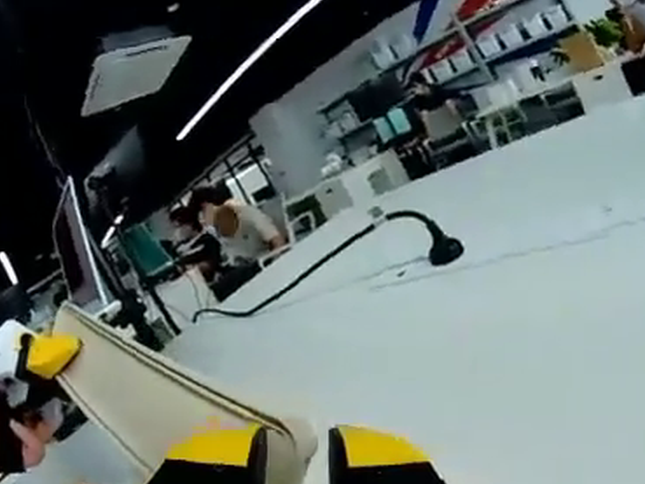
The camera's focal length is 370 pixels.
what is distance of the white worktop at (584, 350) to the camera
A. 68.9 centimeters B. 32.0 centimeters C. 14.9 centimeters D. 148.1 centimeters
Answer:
C.
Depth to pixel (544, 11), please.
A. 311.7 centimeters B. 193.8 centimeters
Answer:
A.
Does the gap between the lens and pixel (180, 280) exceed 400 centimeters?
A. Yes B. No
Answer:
B.
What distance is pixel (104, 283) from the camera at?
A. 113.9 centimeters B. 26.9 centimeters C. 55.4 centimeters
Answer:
C.
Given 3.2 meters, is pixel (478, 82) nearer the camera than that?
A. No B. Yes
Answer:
A.
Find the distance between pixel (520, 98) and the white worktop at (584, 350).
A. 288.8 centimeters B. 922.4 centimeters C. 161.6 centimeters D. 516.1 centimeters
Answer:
A.
